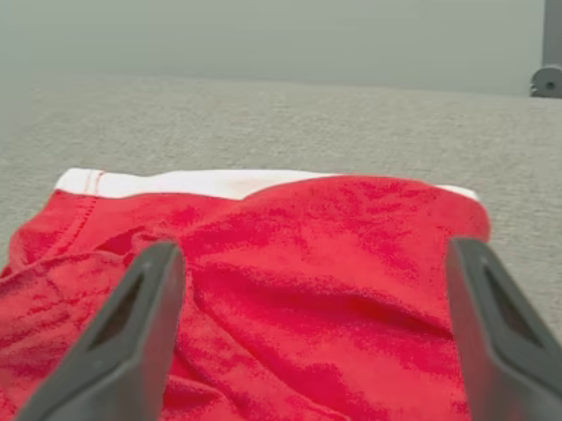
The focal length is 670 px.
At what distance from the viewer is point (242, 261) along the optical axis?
0.216 meters

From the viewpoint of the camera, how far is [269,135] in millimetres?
381

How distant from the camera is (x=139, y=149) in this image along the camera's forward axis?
1.260ft

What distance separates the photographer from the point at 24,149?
40.2 centimetres

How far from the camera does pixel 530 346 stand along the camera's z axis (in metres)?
0.082

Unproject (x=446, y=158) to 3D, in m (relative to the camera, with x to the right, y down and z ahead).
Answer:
(0.085, -0.027, 0.341)

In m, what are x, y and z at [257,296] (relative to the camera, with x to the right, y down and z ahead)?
(-0.008, 0.027, 0.215)

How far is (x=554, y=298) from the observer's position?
0.254 m

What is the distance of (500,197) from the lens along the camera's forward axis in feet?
1.013

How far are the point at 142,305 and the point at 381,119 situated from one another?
0.309 meters

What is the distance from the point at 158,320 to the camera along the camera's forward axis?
9.3 cm

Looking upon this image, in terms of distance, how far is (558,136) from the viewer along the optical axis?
1.141ft

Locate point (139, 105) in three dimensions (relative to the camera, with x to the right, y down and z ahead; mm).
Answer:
(-92, -69, 433)
